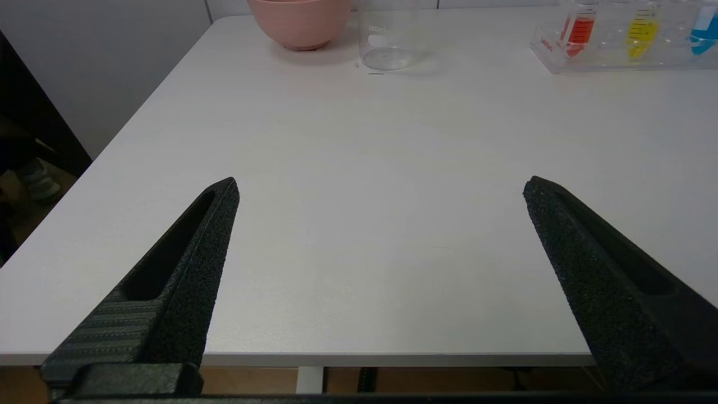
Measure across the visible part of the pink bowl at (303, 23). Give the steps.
Actual span ≈ 11.5 cm
Edge pixels: (258, 25), (345, 25)
Span in the image = 345 - 258 = 87 px
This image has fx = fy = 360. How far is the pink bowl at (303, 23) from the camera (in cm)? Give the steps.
Distance = focal length × actual span / span in the image = 360 × 11.5 / 87 = 47.6 cm
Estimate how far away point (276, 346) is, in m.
0.21
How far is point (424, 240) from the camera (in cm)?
26.6
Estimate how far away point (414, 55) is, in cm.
47.7
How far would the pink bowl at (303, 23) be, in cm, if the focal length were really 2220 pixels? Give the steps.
Distance = focal length × actual span / span in the image = 2220 × 11.5 / 87 = 293.4 cm
